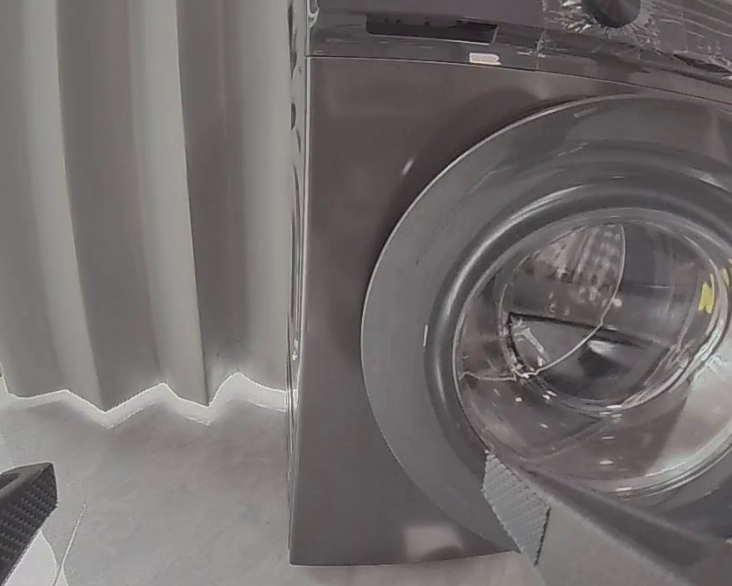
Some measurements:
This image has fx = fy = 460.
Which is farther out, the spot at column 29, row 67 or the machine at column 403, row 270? The spot at column 29, row 67
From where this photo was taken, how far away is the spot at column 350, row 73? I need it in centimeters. ~37.1 centimeters
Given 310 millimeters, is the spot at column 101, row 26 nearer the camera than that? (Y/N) N
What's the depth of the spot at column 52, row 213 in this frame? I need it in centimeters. ~71.4 centimeters
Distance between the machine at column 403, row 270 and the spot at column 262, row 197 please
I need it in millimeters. ~499 millimeters
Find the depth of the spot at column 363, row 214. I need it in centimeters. ~42.9 centimeters
